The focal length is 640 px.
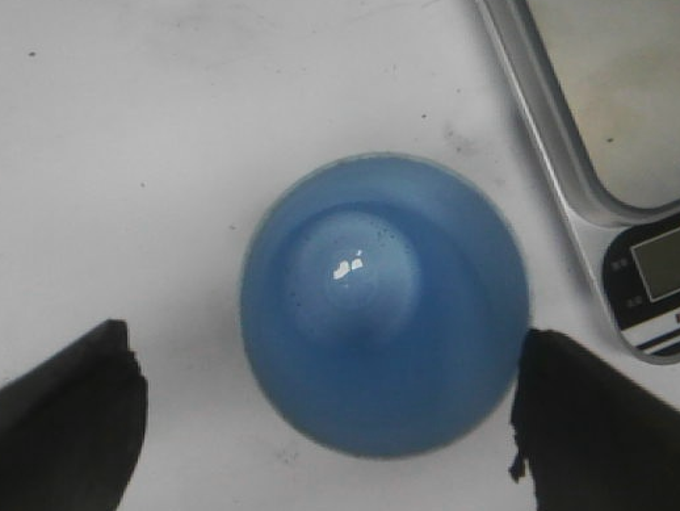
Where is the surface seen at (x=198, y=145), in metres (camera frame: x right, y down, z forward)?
(-0.052, -0.041, 0.236)

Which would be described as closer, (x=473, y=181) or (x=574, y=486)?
(x=574, y=486)

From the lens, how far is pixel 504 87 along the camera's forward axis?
0.247 metres

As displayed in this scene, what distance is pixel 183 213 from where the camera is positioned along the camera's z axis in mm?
236

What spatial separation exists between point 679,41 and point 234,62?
15.5cm

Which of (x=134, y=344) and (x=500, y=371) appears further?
(x=134, y=344)

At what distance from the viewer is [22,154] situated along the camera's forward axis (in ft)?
0.754

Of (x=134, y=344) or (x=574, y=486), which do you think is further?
(x=134, y=344)

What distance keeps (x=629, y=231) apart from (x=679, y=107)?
4.5cm

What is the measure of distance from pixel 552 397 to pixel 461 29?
7.10 inches

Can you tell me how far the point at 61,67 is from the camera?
0.231 m

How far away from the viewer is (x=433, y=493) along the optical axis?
0.246 metres

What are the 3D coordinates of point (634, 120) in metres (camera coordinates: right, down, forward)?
(0.098, -0.045, 0.215)

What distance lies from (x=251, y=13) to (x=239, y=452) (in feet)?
0.531

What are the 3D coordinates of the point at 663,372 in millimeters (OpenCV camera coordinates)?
(124, 44, 251)

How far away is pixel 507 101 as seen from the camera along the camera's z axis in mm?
247

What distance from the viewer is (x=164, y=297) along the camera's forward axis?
236 millimetres

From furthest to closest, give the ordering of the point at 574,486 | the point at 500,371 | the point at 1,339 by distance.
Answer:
the point at 1,339 > the point at 500,371 > the point at 574,486

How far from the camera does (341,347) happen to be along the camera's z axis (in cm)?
19.9

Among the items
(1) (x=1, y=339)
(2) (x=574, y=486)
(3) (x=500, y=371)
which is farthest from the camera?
(1) (x=1, y=339)

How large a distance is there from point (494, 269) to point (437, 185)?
0.099 ft

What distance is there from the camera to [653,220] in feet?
0.708

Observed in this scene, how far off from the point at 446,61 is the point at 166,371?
15.6 cm
